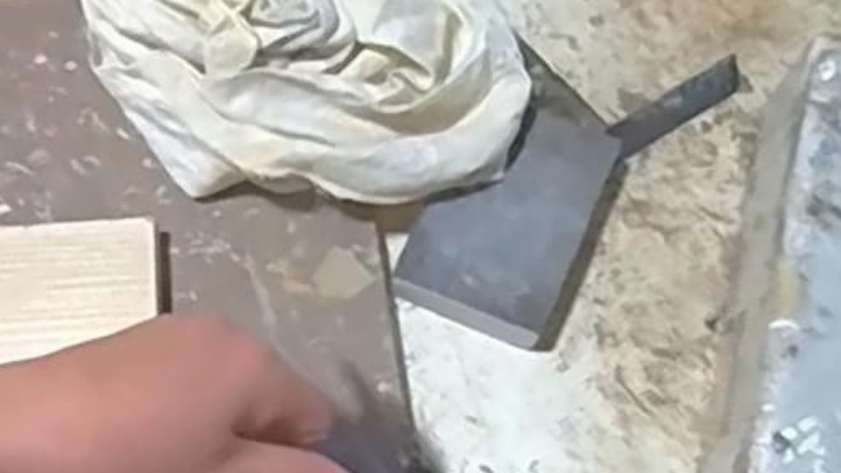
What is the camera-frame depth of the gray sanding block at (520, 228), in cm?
47.3
